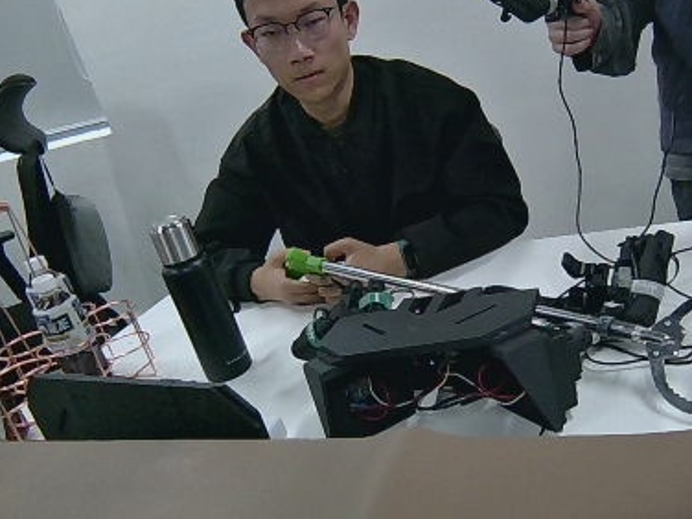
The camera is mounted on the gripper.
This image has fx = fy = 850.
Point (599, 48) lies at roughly 1.46 meters from the camera.
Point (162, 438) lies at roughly 0.97 meters from the camera.
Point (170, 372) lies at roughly 1.36 meters from the camera.
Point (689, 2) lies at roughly 1.47 meters from the camera.
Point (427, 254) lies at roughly 1.41 meters from the camera.
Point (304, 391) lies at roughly 1.15 meters from the camera.
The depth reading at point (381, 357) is 0.91 meters.
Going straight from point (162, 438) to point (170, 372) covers 0.39 meters.
